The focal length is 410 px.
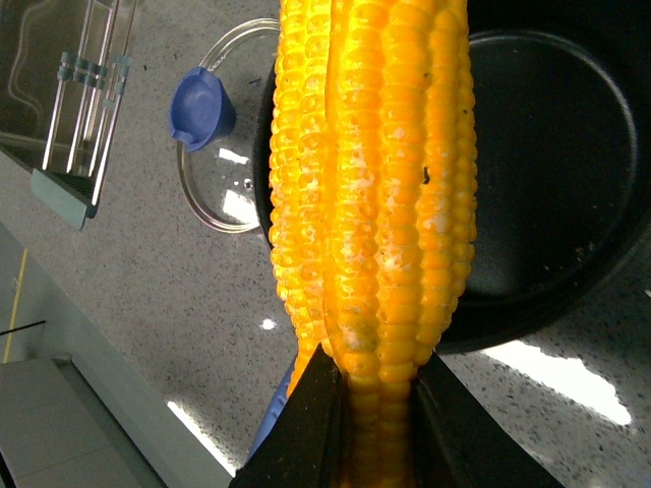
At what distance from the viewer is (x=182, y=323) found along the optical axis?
0.366 metres

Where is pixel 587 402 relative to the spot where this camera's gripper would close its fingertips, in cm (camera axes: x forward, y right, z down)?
(8.8, 11.5, 4.9)

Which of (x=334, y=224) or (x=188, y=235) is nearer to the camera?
(x=334, y=224)

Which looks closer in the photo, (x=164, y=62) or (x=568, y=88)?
(x=568, y=88)

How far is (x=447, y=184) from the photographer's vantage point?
0.262 ft

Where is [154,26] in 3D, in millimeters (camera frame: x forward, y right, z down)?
(413, -177, -229)

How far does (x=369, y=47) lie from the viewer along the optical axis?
7.8cm

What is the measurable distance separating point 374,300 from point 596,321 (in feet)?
0.524

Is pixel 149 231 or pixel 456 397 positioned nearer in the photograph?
pixel 456 397

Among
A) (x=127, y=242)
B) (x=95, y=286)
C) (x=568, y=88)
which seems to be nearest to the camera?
(x=568, y=88)

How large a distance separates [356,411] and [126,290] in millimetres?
408

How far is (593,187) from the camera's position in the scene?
7.42 inches

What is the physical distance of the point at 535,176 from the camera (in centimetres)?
20.3

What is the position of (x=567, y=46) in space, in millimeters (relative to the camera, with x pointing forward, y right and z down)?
(195, 117, -99)

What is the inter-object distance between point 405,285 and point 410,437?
32 mm

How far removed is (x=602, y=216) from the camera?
0.610ft

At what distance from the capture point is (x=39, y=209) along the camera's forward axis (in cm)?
56.7

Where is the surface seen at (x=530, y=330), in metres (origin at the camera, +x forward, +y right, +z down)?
(0.139, 0.070, 0.028)

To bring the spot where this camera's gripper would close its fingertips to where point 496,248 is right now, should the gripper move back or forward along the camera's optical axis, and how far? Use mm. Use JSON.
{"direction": "forward", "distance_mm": 112}

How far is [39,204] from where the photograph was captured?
567 mm

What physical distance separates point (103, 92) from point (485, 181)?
0.463 metres

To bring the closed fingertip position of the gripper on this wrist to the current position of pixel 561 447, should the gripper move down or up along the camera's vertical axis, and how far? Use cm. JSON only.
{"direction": "down", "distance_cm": 7.4}

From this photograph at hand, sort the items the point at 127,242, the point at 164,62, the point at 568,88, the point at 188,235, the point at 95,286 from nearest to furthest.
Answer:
1. the point at 568,88
2. the point at 188,235
3. the point at 164,62
4. the point at 127,242
5. the point at 95,286

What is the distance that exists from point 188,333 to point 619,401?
31.2cm

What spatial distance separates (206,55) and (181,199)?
12.9 cm

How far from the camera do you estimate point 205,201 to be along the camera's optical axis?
350mm

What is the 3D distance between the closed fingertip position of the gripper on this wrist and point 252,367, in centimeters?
23.1
